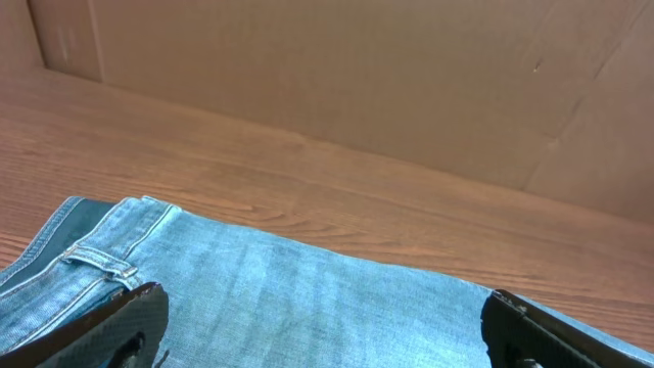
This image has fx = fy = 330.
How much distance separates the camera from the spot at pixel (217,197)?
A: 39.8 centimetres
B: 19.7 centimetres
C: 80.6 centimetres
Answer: A
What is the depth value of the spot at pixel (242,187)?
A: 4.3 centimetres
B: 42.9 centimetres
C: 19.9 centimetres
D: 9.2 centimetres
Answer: B
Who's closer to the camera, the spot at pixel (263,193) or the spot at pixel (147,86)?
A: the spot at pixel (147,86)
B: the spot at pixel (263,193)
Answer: B
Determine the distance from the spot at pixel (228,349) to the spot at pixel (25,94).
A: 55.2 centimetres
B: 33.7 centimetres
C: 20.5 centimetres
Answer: A
